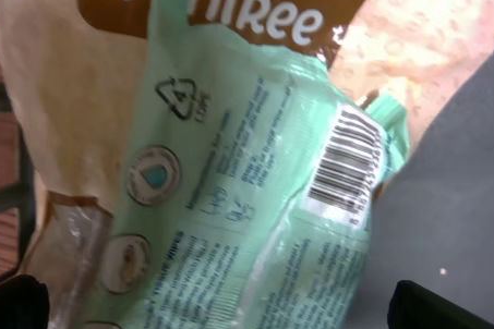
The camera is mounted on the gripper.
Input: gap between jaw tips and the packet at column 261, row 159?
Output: 0.040 m.
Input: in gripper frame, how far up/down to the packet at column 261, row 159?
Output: 0.038 m up.
